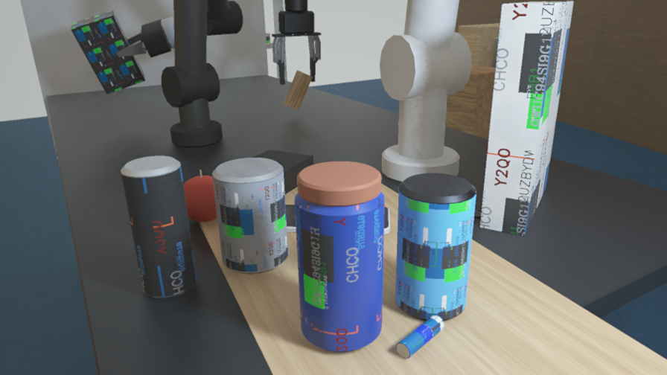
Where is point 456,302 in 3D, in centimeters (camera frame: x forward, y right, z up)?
(43.2, 11.0, -10.2)

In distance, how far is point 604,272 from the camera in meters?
0.511

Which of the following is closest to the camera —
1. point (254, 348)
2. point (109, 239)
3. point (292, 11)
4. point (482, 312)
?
point (254, 348)

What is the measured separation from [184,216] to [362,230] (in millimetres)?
198

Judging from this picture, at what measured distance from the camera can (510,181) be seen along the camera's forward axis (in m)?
0.578

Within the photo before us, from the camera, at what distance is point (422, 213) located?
0.401 m

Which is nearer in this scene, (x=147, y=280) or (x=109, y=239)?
(x=147, y=280)

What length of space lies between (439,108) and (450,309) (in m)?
0.395

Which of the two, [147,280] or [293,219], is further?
[293,219]

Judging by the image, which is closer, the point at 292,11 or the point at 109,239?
the point at 109,239

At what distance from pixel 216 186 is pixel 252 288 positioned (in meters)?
0.110

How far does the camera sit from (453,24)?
27.81 inches

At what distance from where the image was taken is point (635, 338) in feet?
4.495

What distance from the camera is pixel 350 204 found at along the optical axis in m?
0.352

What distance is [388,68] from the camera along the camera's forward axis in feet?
2.466

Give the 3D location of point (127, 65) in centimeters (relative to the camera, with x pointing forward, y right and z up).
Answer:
(117.0, -49.6, 29.5)

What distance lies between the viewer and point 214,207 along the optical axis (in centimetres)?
62.3

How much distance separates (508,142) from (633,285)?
0.197 m

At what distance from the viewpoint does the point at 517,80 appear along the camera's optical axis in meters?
0.538

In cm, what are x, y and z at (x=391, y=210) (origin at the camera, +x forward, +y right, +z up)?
(67.2, 8.1, -3.1)

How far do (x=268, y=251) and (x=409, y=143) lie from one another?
0.347 metres

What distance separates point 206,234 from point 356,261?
0.996 feet

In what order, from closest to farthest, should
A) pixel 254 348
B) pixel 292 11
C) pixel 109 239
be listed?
1. pixel 254 348
2. pixel 109 239
3. pixel 292 11
